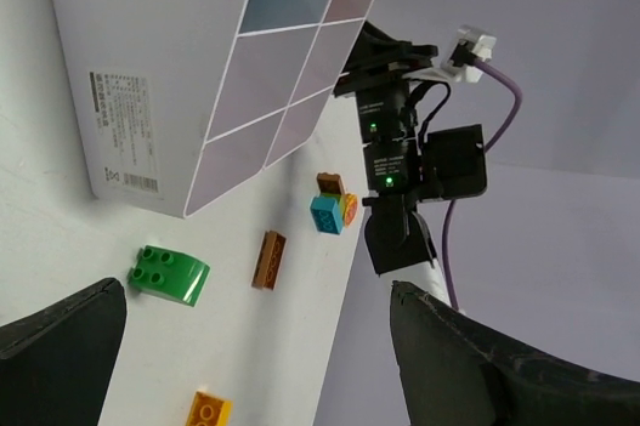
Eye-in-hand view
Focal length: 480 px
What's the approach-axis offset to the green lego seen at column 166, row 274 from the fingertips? 0.109 m
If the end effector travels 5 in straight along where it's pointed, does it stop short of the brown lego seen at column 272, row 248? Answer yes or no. yes
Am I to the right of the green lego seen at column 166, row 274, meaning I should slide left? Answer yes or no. yes
